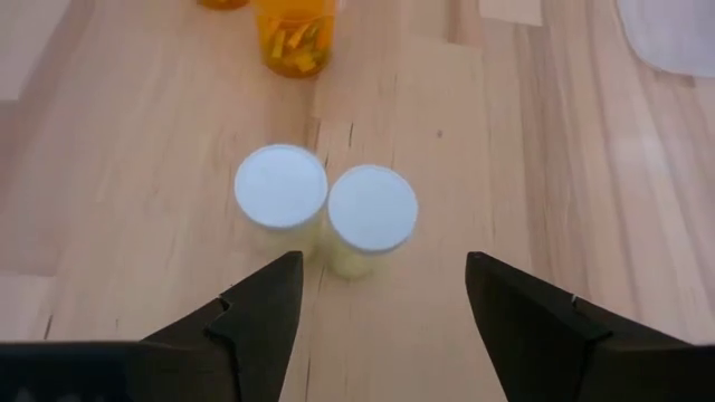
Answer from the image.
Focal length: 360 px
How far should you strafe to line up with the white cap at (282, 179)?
Looks like 3.2 cm to the left.
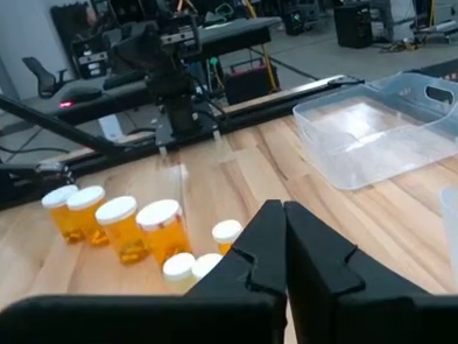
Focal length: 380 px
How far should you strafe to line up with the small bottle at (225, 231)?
Looks like 3.3 cm to the left.
